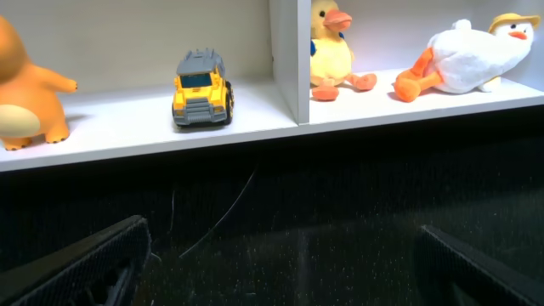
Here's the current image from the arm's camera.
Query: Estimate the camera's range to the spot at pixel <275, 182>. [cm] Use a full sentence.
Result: The range from the camera to the spot at pixel <275, 182> is 36.9 centimeters.
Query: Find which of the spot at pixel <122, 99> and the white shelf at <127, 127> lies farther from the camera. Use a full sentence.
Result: Depth comparison of the spot at pixel <122, 99> and the white shelf at <127, 127>: the farther is the spot at pixel <122, 99>.
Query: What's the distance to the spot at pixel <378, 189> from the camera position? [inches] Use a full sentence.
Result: The estimated depth of the spot at pixel <378, 189> from the camera is 13.4 inches.
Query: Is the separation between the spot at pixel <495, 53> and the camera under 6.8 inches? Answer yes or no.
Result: No
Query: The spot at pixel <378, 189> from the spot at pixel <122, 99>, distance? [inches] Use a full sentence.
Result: From the spot at pixel <378, 189> to the spot at pixel <122, 99> it is 15.0 inches.
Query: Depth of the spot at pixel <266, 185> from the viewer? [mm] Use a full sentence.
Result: The spot at pixel <266, 185> sits 365 millimeters from the camera.
